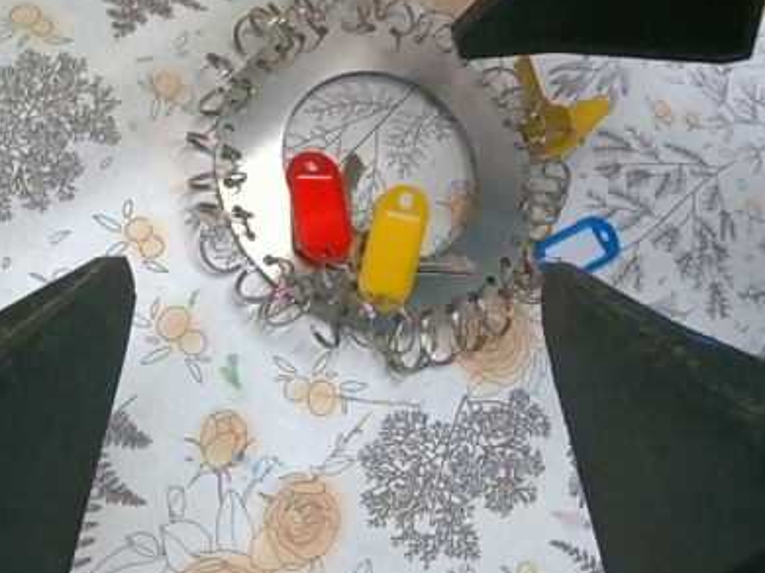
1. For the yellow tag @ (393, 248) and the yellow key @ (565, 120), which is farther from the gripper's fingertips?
The yellow key
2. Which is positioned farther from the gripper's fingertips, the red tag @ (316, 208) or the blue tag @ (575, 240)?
The blue tag
